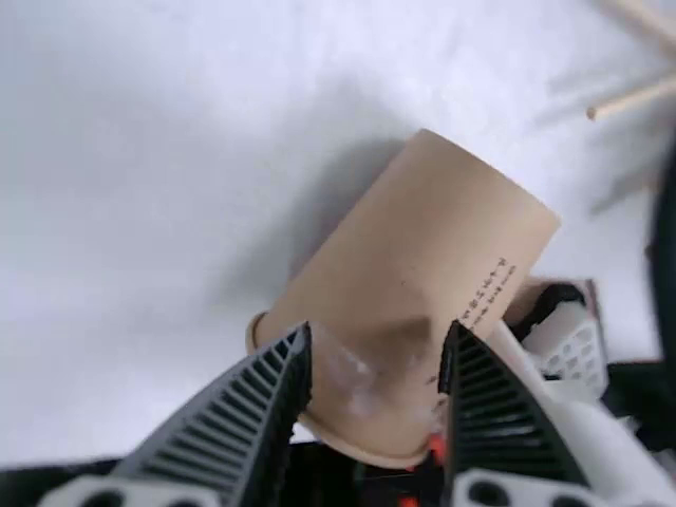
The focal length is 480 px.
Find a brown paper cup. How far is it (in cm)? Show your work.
Location: (437, 247)
Opposite edges: (312, 431), (476, 158)
Span in the image = sqrt((476 - 312)^2 + (431 - 158)^2) = 318 px
True span: about 8.9 cm
Distance from the camera = focal length * true span / span in the image = 480 * 8.9 / 318 = 13.4 cm
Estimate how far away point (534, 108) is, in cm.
17.1
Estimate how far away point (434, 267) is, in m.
0.13
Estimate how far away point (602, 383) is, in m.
0.23
